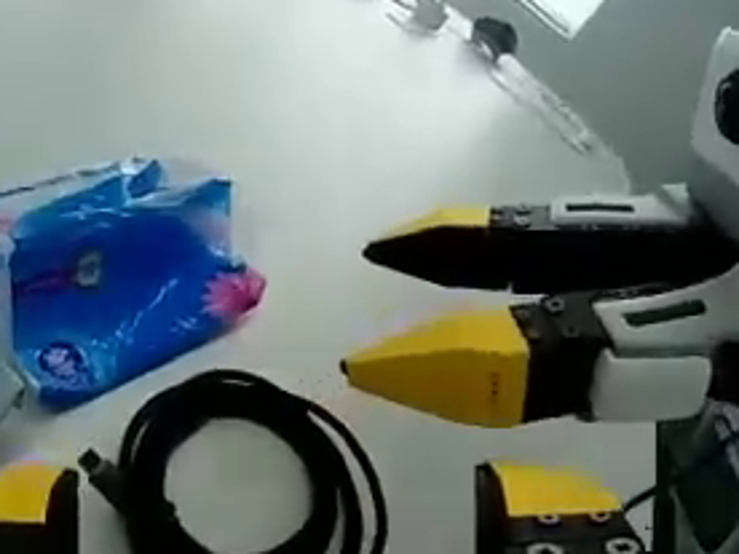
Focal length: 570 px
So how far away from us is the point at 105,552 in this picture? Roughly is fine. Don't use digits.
sixteen centimetres
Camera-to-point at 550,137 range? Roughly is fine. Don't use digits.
one hundred two centimetres
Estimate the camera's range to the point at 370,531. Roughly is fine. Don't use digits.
twenty-four centimetres
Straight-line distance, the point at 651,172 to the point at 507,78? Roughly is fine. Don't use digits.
one hundred five centimetres
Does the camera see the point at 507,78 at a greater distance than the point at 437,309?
yes
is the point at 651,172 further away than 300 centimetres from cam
no
